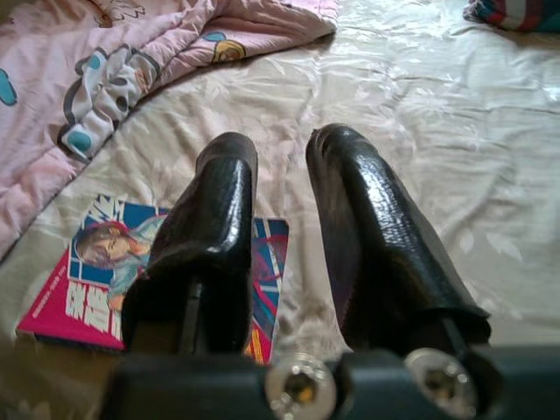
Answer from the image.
- Camera distance of the spot at (539,321)?
Options: 12.5 in | 7.9 in | 31.6 in | 19.9 in
- 12.5 in
- Estimate the camera's range to the spot at (513,154).
Options: 57.7 in | 19.6 in | 33.6 in
- 19.6 in
- depth from camera for the spot at (311,307)
Options: 12.5 in | 7.2 in
- 12.5 in
- Can you tell how far the spot at (542,248) is from the camera?
Options: 8.0 in | 14.9 in
- 14.9 in
- What's the distance between the spot at (542,248) and the spot at (311,307)?
Options: 7.2 in | 4.9 in | 15.8 in | 10.7 in
- 10.7 in
- The spot at (437,27) — depth?
Options: 15.2 in | 32.2 in
- 32.2 in
